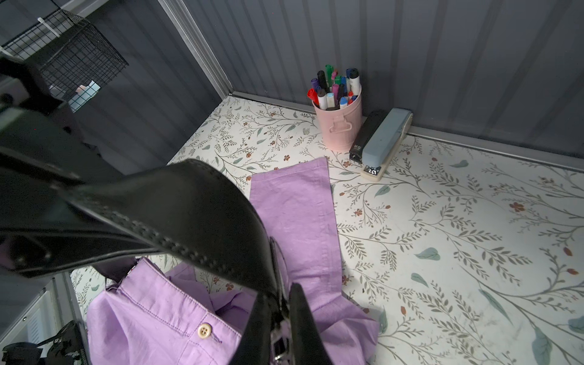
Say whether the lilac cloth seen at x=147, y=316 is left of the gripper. yes
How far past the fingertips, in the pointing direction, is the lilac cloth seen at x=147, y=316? Along where the gripper points, the separation between its tips and the lilac cloth seen at x=147, y=316 is 8.7 cm.
